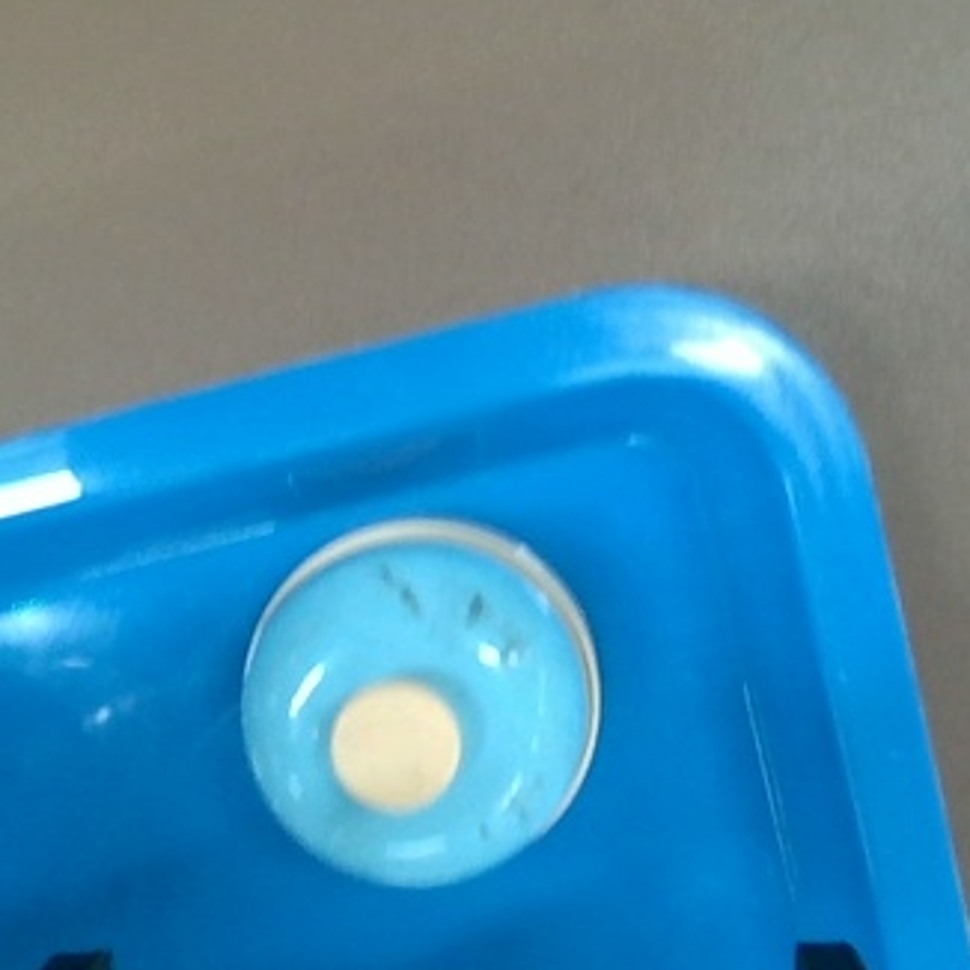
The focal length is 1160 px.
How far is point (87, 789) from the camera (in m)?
0.223
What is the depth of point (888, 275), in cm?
21.0
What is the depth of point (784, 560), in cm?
18.8
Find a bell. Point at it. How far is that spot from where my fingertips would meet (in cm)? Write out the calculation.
Where the fingertips would meet: pixel (454, 968), depth ~ 16.4 cm
Bell: pixel (421, 739), depth ~ 17.6 cm
Ahead = object depth - fingertip depth = 17.6 - 16.4 = 1.2 cm
Right of the fingertips ~ -0.6 cm
Down from the fingertips ~ -3.1 cm
Distance = sqrt(ahead**2 + right**2 + down**2) = sqrt(1.2**2 + (-0.6)**2 + (-3.1)**2) = 3.4 cm
